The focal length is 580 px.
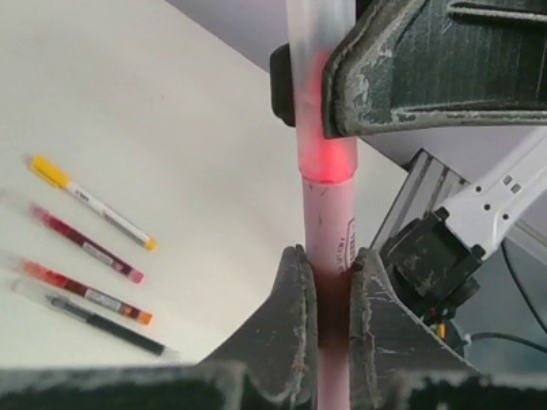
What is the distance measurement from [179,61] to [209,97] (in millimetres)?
67

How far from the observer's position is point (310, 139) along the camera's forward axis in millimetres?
110

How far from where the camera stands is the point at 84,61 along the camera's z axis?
70.2 centimetres

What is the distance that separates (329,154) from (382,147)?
2.539ft

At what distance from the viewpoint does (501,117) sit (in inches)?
5.10

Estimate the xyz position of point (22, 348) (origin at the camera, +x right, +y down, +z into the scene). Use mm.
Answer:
(-189, 109, 473)

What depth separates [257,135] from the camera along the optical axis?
2.420ft

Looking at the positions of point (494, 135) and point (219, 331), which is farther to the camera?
point (494, 135)

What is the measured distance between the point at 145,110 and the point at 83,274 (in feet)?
0.76

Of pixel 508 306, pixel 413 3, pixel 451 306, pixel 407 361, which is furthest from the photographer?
pixel 508 306

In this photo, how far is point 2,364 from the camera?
0.46 meters

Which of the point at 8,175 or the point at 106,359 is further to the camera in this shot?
the point at 8,175

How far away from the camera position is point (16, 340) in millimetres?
475

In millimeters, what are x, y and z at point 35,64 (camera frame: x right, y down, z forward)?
(-256, -154, 668)

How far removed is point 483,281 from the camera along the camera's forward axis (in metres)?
0.73

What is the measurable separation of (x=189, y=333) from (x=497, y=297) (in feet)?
1.34

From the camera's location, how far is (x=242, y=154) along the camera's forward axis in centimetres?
70.6

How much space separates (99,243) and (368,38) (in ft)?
1.60

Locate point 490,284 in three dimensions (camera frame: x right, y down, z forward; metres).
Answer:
(0.284, 0.104, 0.732)

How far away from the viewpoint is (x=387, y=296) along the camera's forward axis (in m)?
0.11

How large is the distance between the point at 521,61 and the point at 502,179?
0.40 metres

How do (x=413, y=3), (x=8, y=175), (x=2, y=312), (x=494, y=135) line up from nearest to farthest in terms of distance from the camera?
(x=413, y=3)
(x=2, y=312)
(x=8, y=175)
(x=494, y=135)

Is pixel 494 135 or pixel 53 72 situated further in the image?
pixel 494 135
